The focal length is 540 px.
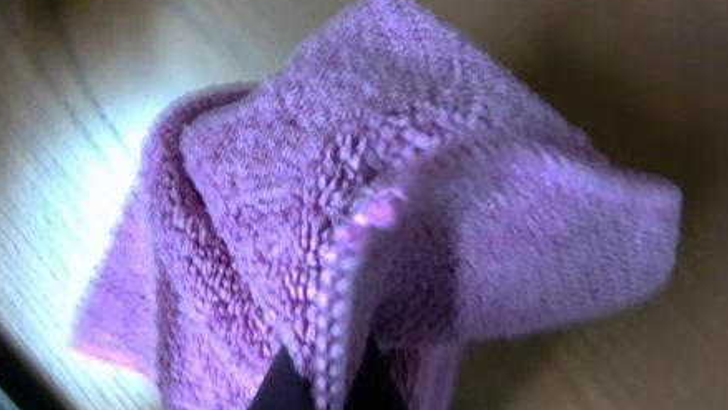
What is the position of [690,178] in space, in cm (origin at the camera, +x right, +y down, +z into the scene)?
(14.8, -1.2, 25.5)

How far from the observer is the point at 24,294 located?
27.7 centimetres

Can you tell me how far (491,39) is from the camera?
0.821ft

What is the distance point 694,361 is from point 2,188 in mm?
355

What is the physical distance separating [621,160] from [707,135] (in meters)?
0.038

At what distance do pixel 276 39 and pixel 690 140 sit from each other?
0.197 m

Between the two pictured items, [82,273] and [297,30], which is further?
[82,273]

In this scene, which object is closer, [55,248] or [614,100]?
[614,100]

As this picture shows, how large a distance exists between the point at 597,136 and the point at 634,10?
58 millimetres

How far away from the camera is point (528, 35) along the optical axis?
249mm

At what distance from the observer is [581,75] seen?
0.822 feet

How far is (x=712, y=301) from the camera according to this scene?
10.30 inches

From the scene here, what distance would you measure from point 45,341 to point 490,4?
0.285 metres

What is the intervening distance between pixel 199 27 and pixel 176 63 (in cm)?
2.1

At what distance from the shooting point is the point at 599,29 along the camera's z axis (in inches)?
9.74

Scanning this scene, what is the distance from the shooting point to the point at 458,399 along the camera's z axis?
0.274m

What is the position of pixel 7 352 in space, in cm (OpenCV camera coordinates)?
(-19.4, 8.1, 28.1)

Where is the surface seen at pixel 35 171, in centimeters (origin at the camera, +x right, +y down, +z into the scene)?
(-17.3, -1.7, 26.9)

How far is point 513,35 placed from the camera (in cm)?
24.9

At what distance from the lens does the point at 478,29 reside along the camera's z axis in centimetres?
25.0

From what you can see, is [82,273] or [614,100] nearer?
[614,100]
